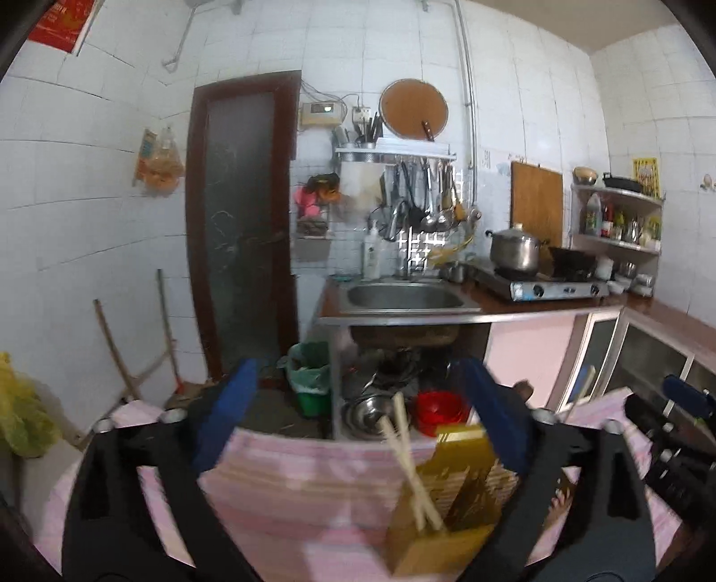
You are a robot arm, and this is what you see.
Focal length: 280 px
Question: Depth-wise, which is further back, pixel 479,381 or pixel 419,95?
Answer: Pixel 419,95

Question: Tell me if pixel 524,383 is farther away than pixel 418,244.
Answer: No

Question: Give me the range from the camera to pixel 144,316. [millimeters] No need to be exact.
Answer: ~1209 mm

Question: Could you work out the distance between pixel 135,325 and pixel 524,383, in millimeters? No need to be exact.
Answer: ~1990 mm

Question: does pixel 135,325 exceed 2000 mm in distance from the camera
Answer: No

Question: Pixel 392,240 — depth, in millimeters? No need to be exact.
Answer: ~1274 mm

